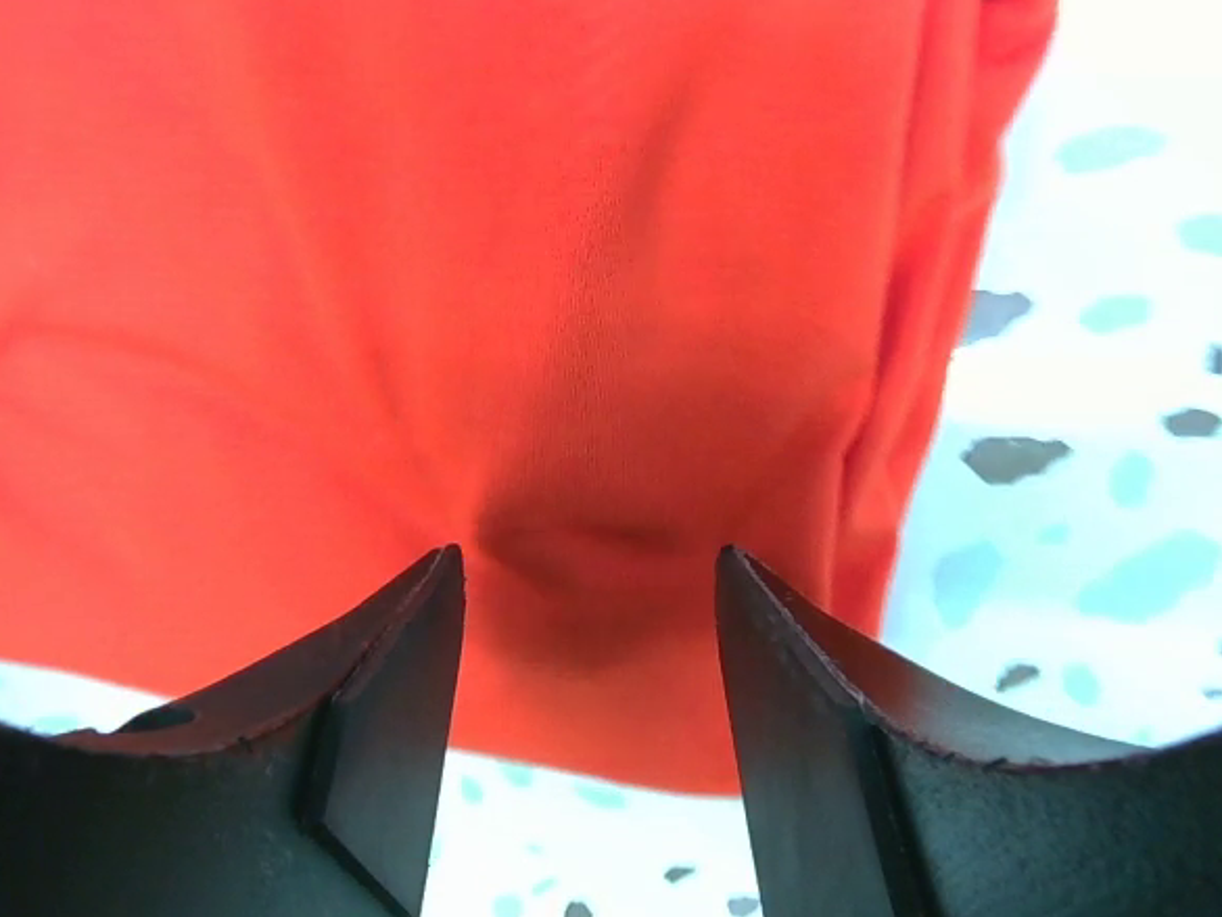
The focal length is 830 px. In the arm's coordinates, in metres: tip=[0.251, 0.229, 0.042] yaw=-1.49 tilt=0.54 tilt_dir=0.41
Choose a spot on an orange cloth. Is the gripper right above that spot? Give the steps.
Orange cloth: at (324, 268)
Where the gripper would land: (595, 551)
Offset right in the image ≈ -0.047 m
Offset up in the image ≈ 0.052 m
Image right, in the arm's axes = (cos(yaw), sin(yaw)) = (cos(-1.49), sin(-1.49)) = (0.081, -0.997)
Image up, in the arm's axes = (-sin(yaw), cos(yaw)) = (0.997, 0.081)
Move = offset right · image right + offset up · image up = -0.047 · (0.081, -0.997) + 0.052 · (0.997, 0.081) = (0.048, 0.051) m
New position = tip + move = (0.251, 0.229) + (0.048, 0.051) = (0.299, 0.280) m
Length of the move = √(0.048² + 0.051²) = 0.070 m
Lined up (within 0.02 m)? 0.070 ≥ 0.02, so no
